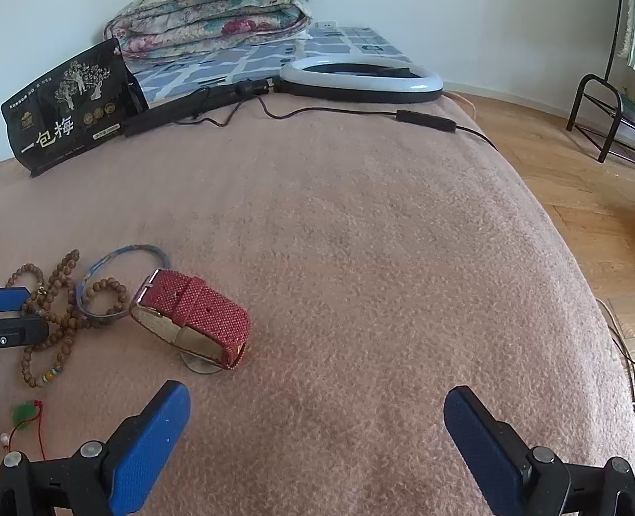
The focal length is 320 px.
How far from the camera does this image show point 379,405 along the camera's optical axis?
13.2 centimetres

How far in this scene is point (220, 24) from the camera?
2.698 feet

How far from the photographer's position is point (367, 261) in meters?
0.19

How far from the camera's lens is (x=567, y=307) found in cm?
16.1

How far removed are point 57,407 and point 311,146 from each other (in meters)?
0.29

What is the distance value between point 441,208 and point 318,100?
254 millimetres

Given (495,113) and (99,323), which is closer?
(99,323)

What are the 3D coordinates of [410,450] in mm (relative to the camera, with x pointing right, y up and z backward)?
(41, -82, -117)

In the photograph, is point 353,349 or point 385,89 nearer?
point 353,349

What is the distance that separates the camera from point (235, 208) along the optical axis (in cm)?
23.3

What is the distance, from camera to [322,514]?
9.9 centimetres

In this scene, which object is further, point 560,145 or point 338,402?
point 560,145

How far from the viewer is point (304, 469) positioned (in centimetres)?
11.3

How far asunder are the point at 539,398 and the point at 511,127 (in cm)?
142.6

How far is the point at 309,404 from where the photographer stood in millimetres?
134

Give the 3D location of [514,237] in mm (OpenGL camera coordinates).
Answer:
(144, 19, -203)

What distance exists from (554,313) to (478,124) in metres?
1.25

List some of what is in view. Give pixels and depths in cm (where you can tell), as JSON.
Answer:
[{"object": "green pendant", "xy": [26, 411]}, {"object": "ring light", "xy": [362, 79]}, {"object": "red watch", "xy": [192, 316], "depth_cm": 11.4}]
